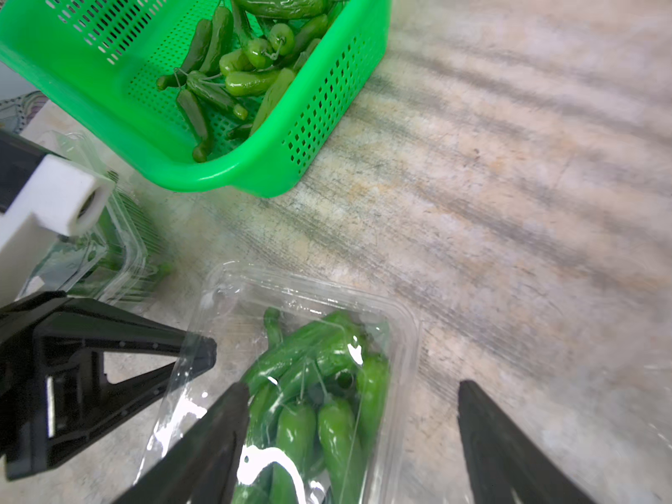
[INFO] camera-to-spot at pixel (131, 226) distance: 9.2 inches.
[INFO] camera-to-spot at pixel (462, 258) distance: 8.1 inches.
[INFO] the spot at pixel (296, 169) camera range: 9.1 inches.
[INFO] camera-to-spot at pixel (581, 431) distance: 6.4 inches.
